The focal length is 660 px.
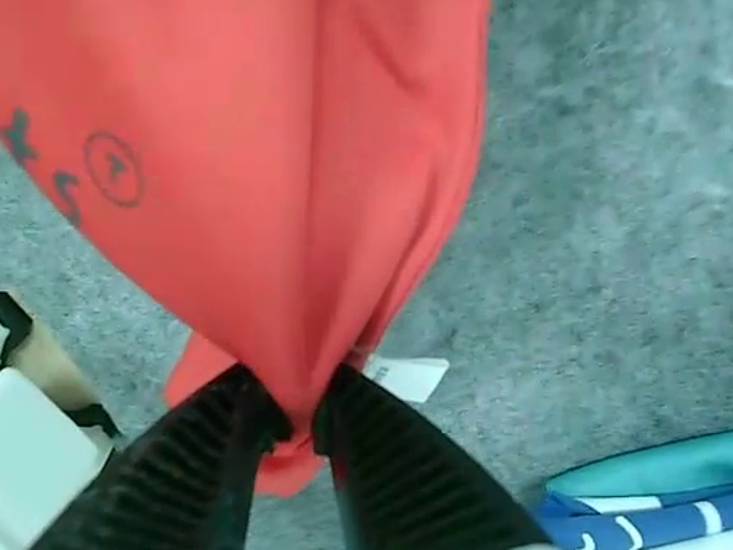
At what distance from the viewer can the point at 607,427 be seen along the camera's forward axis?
0.735 feet

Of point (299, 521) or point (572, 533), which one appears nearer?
point (572, 533)

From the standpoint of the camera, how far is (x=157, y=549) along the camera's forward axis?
0.274 ft

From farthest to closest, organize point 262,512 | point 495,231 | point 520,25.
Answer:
point 262,512
point 495,231
point 520,25

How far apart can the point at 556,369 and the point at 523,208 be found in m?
0.058

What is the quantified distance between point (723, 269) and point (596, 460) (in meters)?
0.079

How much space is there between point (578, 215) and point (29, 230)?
16.3 centimetres

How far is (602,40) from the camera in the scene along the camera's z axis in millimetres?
164

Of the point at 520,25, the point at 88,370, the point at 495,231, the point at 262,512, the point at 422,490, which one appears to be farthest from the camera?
the point at 262,512

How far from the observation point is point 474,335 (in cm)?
20.9

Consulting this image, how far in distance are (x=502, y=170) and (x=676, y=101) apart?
4.5 cm

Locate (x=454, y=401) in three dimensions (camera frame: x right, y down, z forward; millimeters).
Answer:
(29, 42, 223)

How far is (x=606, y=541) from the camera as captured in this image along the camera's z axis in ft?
0.687

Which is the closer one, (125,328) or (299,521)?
(125,328)

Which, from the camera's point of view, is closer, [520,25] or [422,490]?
[422,490]

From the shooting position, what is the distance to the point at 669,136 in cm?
17.5

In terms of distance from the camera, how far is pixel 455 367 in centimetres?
21.6

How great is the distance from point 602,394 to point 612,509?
0.036 meters

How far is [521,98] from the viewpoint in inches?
6.78

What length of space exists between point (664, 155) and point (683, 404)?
0.282 feet

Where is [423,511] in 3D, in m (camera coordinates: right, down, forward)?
(0.008, 0.033, 0.093)

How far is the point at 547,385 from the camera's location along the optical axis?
217mm

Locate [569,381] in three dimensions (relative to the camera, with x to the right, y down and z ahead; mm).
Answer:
(65, 34, 215)
